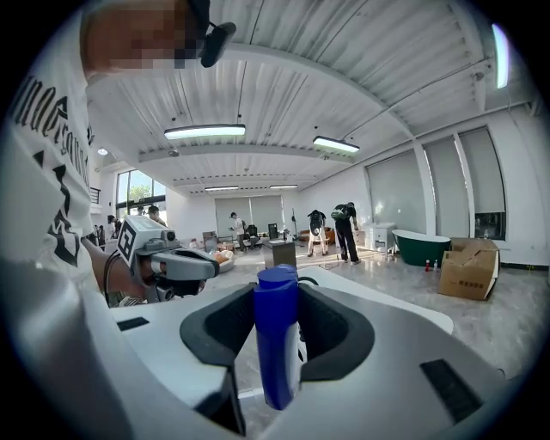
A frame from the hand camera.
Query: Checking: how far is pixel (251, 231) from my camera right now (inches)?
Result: Approx. 213 inches
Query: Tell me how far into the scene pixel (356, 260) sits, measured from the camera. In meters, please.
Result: Approx. 2.78 meters
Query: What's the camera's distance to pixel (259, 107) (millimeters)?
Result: Approx. 1602 millimeters
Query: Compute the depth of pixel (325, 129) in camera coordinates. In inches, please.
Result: Approx. 88 inches
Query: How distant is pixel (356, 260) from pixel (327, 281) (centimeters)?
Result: Approx. 203 centimeters
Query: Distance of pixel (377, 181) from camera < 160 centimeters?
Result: Nope
